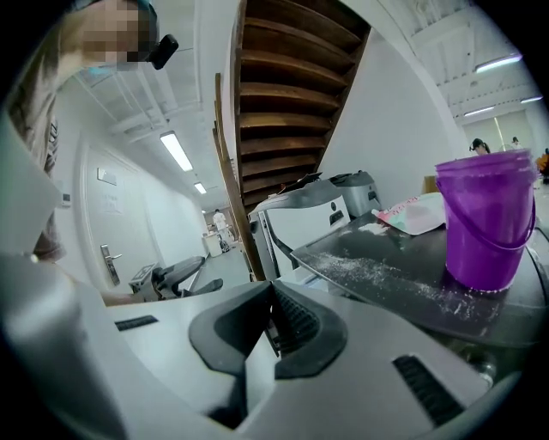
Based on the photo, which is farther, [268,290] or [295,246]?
[295,246]

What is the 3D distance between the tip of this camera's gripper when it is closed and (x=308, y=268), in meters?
0.232

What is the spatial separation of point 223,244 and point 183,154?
3.274 metres

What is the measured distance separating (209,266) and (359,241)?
12.019 ft

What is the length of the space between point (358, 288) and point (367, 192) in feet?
3.670

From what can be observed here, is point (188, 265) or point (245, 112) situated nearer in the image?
point (188, 265)

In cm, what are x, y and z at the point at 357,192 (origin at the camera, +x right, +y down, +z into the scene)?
(70.9, -23.3, 98.5)

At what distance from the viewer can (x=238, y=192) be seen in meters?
1.645

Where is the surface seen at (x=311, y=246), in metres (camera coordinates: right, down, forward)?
(0.128, 0.092, 0.429)

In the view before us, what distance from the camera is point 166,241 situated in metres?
1.765

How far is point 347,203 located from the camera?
1050 mm

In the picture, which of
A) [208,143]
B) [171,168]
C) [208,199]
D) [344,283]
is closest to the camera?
[344,283]

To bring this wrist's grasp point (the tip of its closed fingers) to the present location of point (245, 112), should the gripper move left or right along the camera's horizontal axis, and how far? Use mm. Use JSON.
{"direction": "left", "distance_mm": 251}

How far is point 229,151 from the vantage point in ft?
5.205

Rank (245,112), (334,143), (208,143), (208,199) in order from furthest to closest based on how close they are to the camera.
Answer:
(208,199)
(208,143)
(334,143)
(245,112)

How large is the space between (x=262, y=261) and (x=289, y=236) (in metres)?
0.471

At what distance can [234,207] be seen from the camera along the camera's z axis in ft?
5.358

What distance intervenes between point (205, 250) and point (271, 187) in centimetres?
338.1

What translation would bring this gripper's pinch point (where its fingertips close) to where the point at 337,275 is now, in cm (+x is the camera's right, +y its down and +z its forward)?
(13.5, 6.0, 12.8)

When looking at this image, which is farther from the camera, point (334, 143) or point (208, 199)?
point (208, 199)

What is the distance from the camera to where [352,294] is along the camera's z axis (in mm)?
175

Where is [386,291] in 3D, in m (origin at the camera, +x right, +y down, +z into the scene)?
(0.169, 0.109, 0.144)

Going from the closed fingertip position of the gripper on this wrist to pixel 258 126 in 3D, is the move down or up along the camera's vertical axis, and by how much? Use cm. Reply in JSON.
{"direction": "up", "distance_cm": 89.9}

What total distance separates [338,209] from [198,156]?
2.981m

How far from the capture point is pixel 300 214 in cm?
63.6

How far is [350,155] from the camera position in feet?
4.161

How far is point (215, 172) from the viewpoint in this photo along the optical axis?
3.523 meters
